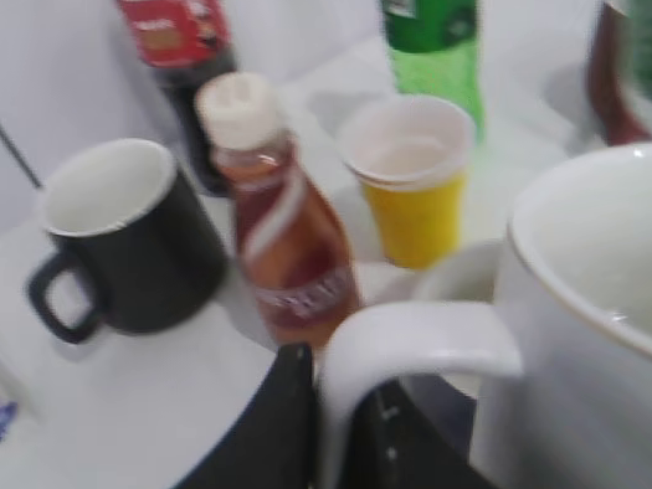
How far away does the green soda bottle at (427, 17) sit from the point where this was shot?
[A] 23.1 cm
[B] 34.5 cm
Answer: B
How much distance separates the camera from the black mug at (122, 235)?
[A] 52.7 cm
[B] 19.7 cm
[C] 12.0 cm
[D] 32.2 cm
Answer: D
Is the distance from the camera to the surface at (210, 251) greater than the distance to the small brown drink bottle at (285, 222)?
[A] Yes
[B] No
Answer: A
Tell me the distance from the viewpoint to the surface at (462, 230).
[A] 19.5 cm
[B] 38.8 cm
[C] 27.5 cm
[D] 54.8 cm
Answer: B
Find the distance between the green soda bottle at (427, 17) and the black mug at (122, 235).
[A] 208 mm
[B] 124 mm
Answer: A
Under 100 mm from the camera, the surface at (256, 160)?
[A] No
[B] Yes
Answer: A
